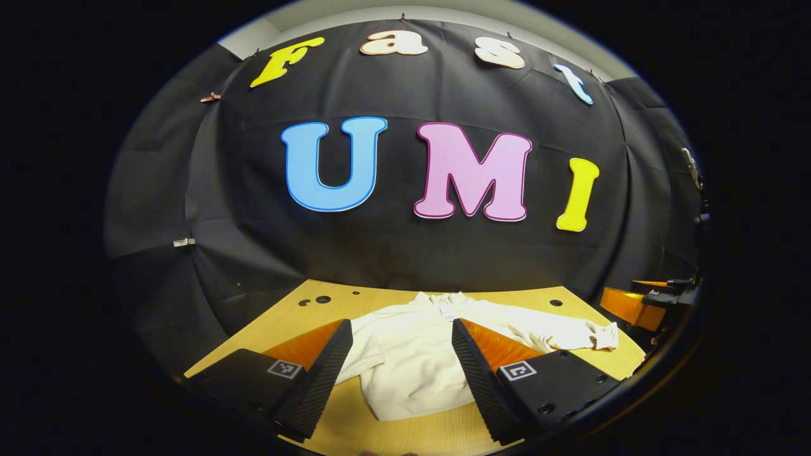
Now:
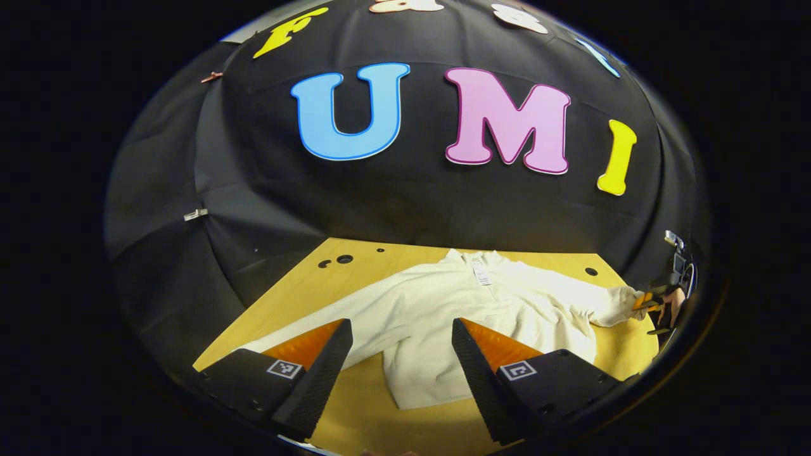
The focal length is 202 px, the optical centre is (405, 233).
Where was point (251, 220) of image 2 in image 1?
[236, 255]
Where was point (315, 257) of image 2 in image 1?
[295, 296]
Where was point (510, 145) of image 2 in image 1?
[472, 198]
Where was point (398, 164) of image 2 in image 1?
[373, 216]
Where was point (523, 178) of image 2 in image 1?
[483, 227]
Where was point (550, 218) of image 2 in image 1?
[511, 259]
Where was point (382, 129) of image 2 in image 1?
[359, 185]
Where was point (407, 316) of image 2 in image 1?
[380, 347]
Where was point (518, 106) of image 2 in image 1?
[480, 160]
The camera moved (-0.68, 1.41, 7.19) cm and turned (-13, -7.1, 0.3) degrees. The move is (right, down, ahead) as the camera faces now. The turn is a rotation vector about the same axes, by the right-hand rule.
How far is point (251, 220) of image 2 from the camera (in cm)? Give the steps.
In image 1: (236, 255)
Lens distortion: too large to triangulate
Estimated depth ≈ 61.1 cm
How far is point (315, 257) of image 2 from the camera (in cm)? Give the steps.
In image 1: (295, 296)
Lens distortion: too large to triangulate
Estimated depth ≈ 64.9 cm
